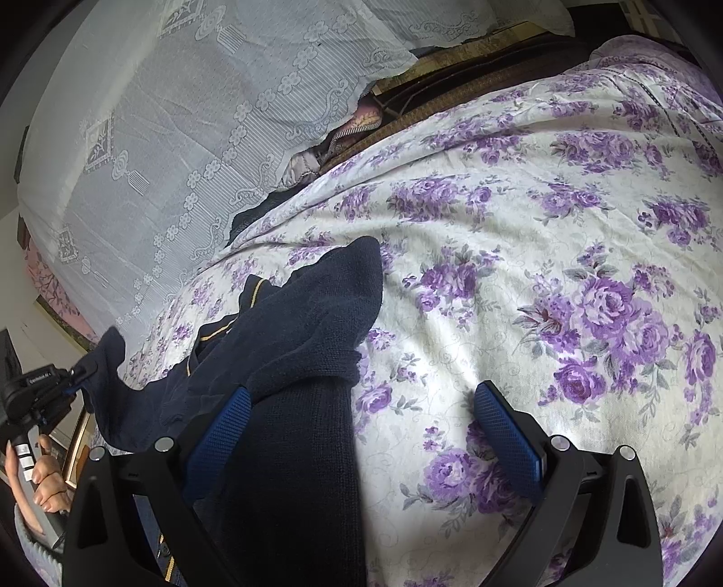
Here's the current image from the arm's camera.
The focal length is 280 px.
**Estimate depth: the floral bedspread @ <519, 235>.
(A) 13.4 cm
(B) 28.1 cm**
(A)

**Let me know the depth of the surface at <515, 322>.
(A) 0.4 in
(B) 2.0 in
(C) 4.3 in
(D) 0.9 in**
(C)

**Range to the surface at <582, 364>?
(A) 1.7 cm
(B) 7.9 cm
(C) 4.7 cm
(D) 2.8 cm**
(B)

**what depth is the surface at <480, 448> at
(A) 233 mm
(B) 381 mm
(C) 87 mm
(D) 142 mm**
(C)

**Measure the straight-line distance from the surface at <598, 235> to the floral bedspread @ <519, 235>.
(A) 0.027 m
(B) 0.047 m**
(B)

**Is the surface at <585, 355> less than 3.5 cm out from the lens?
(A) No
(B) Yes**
(A)

